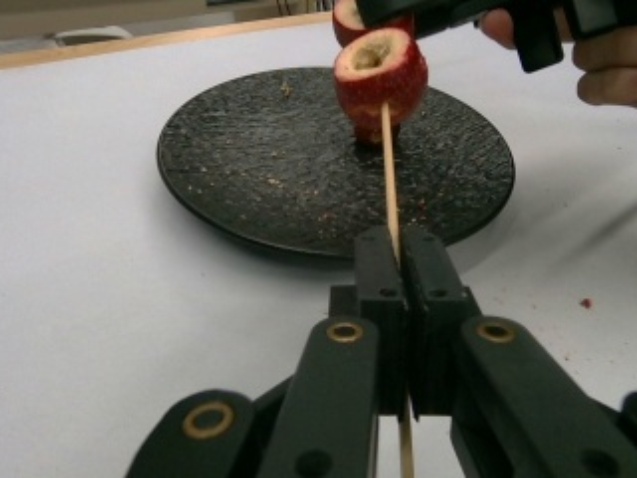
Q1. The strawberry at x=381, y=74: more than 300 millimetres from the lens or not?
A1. Nope

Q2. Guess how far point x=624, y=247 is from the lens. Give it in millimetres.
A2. Somewhere near 228 millimetres.

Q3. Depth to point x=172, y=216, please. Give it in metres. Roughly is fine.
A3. It's 0.24 metres away.

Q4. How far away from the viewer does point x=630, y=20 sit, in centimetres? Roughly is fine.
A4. Roughly 15 centimetres.

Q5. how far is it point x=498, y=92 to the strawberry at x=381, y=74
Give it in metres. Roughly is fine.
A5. I get 0.27 metres.

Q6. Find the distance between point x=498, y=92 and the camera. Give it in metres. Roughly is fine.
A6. 0.37 metres from the camera.

